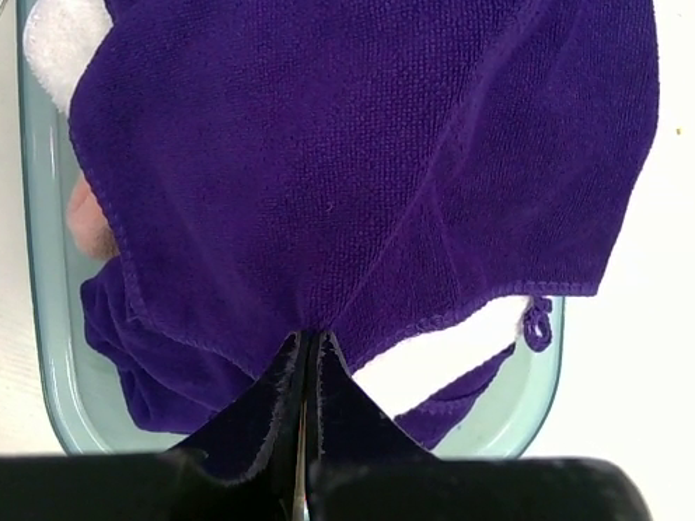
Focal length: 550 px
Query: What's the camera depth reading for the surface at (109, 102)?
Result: 15.9 cm
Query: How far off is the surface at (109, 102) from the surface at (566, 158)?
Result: 14.1 cm
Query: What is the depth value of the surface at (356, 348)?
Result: 16.0 cm
